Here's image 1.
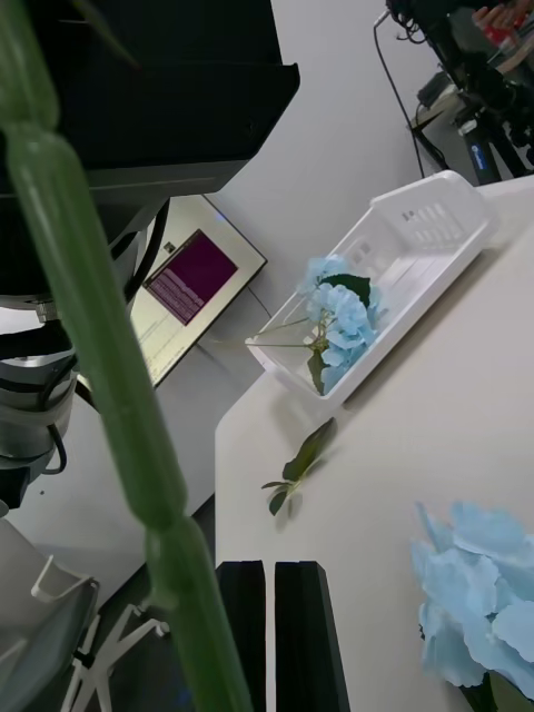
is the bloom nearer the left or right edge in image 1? Right.
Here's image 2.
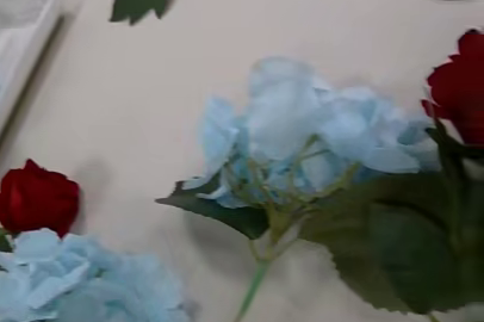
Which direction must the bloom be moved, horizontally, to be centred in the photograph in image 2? Right.
